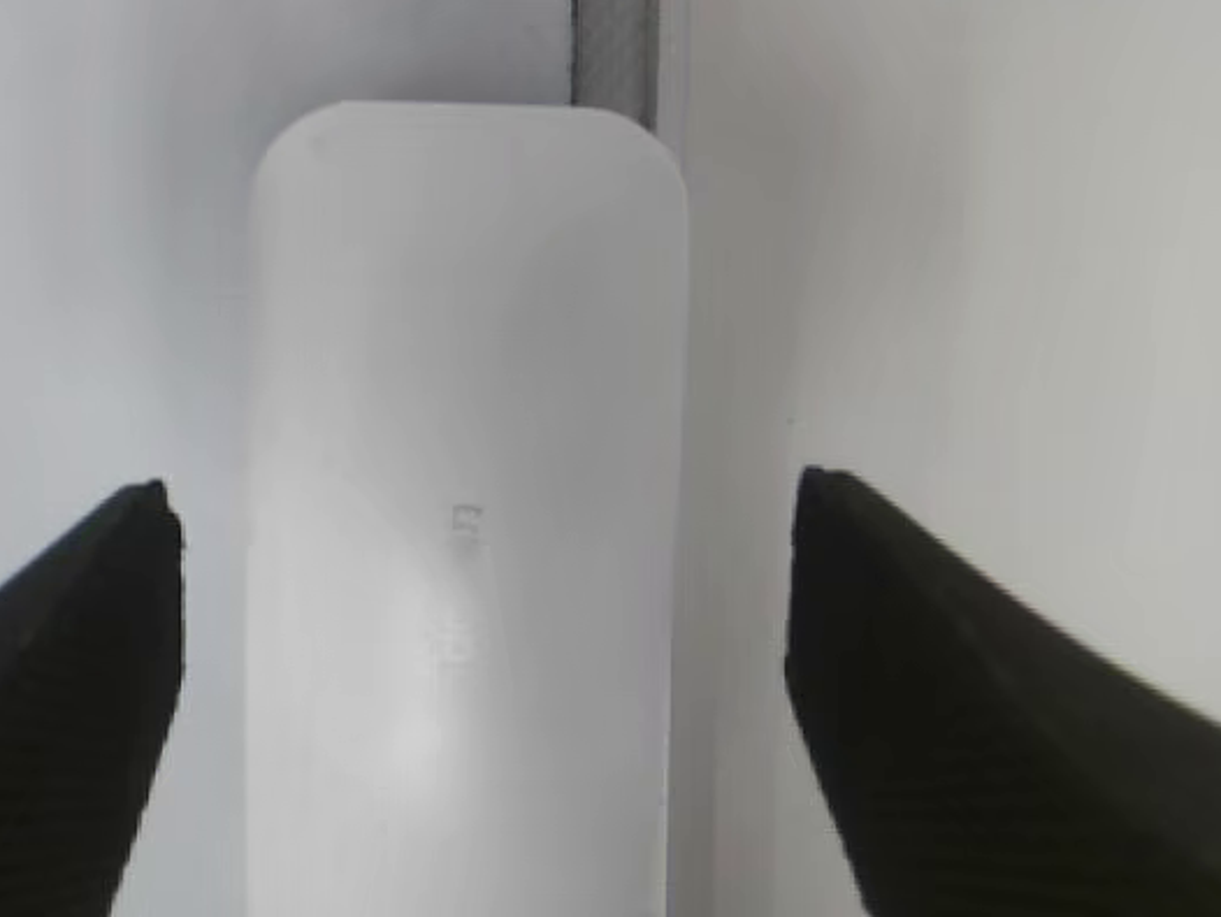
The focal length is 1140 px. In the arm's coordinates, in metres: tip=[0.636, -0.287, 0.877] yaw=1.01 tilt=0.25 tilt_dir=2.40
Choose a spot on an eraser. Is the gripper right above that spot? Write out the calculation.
Eraser: at (470, 409)
Spot straight below the gripper: (463, 439)
Offset right in the picture ≈ 0.001 m
Offset up in the picture ≈ 0.004 m
Picture right, in the arm's axes = (cos(yaw), sin(yaw)) = (cos(1.01), sin(1.01)) = (0.532, 0.847)
Picture up, in the arm's axes = (-sin(yaw), cos(yaw)) = (-0.847, 0.532)
Move = offset right * picture right + offset up * picture up = 0.001 * (0.532, 0.847) + 0.004 * (-0.847, 0.532) = (-0.003, 0.003) m
New position = tip + move = (0.636, -0.287) + (-0.003, 0.003) = (0.633, -0.284) m
Length of the move = sqrt((-0.003)^2 + 0.003^2) = 0.004 m
Lined up (within 0.02 m)? 0.004 < 0.02, so yes
